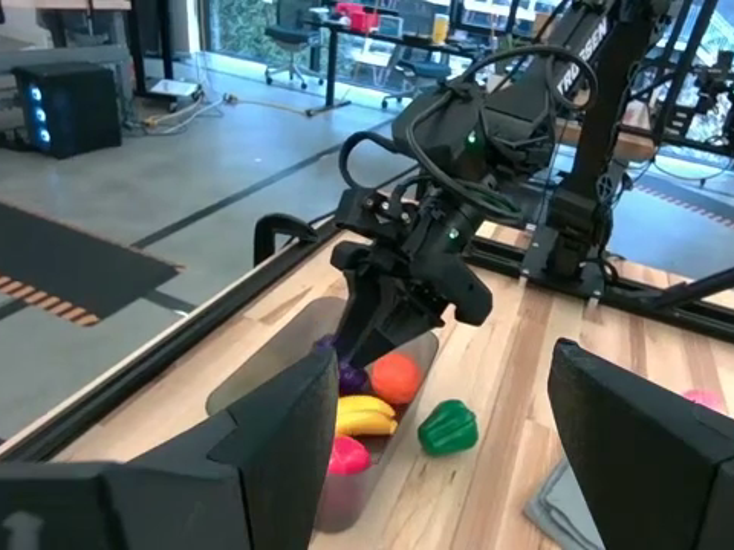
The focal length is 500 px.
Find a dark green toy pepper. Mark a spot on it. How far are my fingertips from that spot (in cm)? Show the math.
Where the fingertips would meet: at (441, 366), depth ≈ 11.0 cm
Dark green toy pepper: at (448, 428), depth ≈ 44.7 cm
Ahead = object depth - fingertip depth = 44.7 - 11.0 = 33.7 cm
Right of the fingertips ≈ 3.8 cm
Down from the fingertips ≈ 11.5 cm
Distance = √(ahead² + right² + down²) = √(33.7² + 3.8² + 11.5²) = 35.8 cm
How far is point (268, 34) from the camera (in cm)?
509.6
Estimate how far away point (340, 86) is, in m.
5.32
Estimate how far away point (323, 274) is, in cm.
71.4
